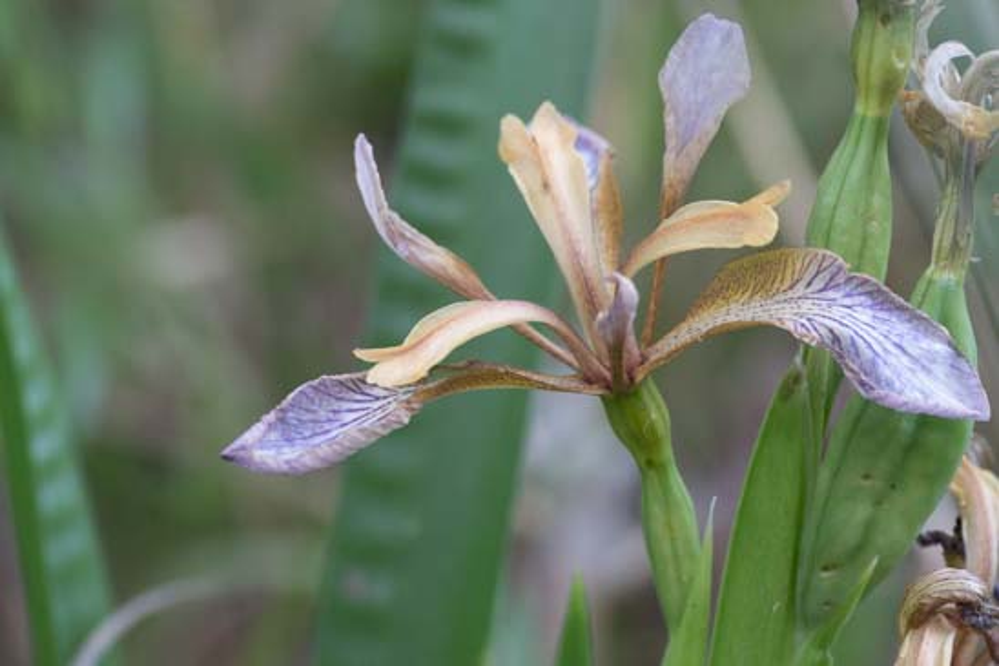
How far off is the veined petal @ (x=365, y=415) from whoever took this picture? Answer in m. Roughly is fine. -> About 0.22 m.
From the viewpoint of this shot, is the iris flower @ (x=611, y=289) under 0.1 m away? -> No.
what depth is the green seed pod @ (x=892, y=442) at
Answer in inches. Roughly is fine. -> About 9 in.
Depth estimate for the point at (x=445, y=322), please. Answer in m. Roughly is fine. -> About 0.22 m.
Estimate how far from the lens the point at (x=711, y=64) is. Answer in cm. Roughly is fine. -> About 23 cm.
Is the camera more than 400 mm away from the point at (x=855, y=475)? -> No.
